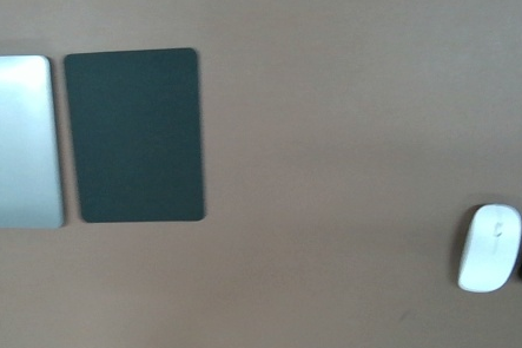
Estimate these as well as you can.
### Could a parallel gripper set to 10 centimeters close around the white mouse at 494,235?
yes

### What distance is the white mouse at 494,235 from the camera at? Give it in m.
0.544 meters

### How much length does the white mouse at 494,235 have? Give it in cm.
11.2 centimeters

